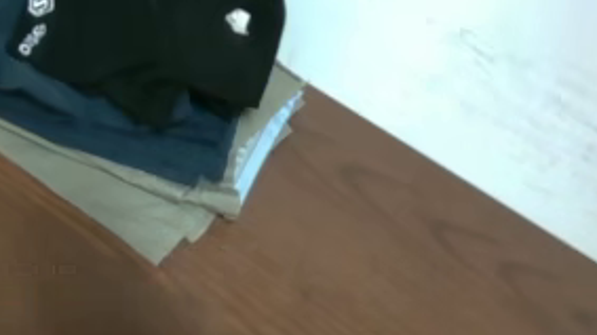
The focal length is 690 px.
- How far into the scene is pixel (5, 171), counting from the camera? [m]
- approximately 0.546 meters
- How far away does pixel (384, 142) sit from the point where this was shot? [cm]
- approximately 80.7 centimeters
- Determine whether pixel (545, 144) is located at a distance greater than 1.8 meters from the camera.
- no
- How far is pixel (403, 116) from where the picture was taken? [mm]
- approximately 800 millimeters
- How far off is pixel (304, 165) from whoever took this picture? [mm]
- approximately 718 millimeters
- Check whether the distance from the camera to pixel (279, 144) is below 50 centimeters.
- no
